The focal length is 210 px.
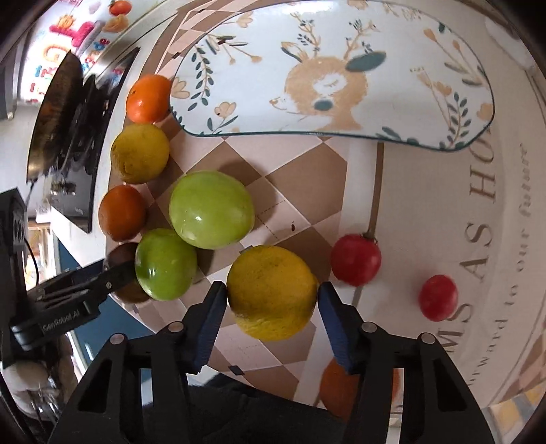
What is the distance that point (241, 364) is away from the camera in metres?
0.17

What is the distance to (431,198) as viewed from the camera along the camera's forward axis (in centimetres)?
10.9

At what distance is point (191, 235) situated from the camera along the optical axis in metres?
0.12

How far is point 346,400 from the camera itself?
87mm

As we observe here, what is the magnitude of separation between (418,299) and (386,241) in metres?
0.05

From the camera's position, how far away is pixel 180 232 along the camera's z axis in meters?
0.13

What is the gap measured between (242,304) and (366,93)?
6.13 inches

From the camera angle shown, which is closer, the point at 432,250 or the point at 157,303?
the point at 432,250

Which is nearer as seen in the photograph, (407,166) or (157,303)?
(407,166)

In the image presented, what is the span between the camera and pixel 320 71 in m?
0.12

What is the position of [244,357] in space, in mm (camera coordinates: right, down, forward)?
(-25, 115, 167)

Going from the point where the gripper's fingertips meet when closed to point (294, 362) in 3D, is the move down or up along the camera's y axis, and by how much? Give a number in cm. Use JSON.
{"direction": "down", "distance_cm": 7.1}

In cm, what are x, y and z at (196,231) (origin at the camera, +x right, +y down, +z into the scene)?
(-4.5, 0.0, 12.2)

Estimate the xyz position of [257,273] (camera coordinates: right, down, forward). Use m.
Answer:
(-0.007, 0.021, 0.104)

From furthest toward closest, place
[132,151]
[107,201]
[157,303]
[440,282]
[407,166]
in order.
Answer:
[157,303] → [107,201] → [132,151] → [407,166] → [440,282]

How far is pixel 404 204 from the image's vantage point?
0.12m

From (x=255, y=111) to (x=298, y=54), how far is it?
0.218 feet

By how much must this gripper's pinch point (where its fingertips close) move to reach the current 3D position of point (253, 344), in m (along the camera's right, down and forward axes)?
(-0.017, 0.060, 0.034)

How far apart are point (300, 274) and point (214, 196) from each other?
0.07m

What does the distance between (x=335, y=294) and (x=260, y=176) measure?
99mm

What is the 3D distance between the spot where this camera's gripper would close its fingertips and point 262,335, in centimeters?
3.3

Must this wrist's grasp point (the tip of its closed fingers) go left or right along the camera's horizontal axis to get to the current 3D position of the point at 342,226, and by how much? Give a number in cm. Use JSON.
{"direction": "right", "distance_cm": 4.5}

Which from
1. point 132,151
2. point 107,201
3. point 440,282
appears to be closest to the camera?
point 440,282

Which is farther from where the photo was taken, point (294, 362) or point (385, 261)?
point (294, 362)

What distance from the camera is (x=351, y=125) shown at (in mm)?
109

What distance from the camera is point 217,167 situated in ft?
0.55

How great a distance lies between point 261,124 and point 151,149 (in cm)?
10.1
